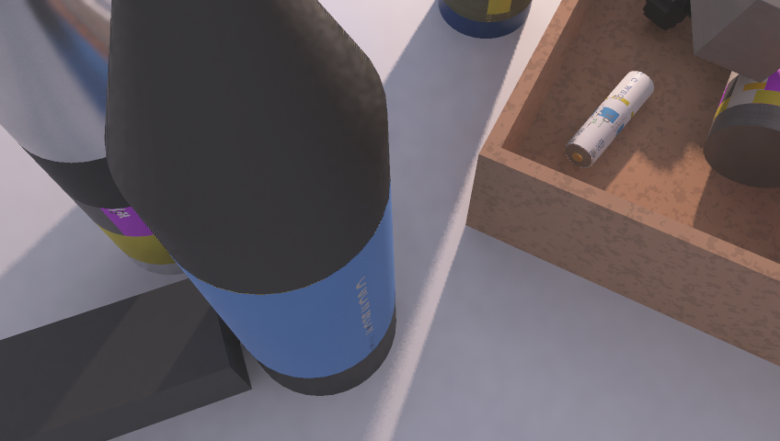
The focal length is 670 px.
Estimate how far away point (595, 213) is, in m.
0.298
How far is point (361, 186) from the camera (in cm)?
17.2
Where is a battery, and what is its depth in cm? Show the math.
Location: (609, 119)
Edges: (572, 162), (647, 75)
Size in the image = sqrt((647 - 572)^2 + (162 - 75)^2) = 115 px
Physical size ≈ 6.9 cm
Distance from the camera = focal length * physical size / size in the image = 670 * 6.9 / 115 = 40.2 cm
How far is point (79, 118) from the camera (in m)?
0.236
